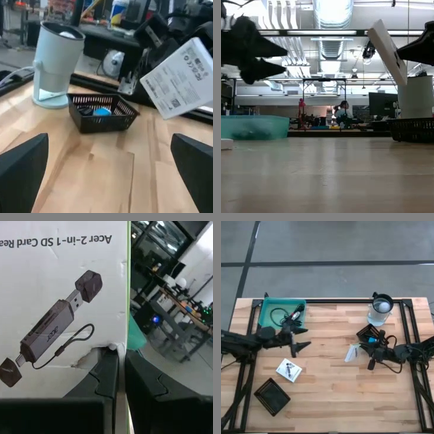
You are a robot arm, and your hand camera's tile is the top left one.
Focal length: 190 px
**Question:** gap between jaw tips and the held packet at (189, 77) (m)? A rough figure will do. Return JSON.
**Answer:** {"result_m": 0.20}

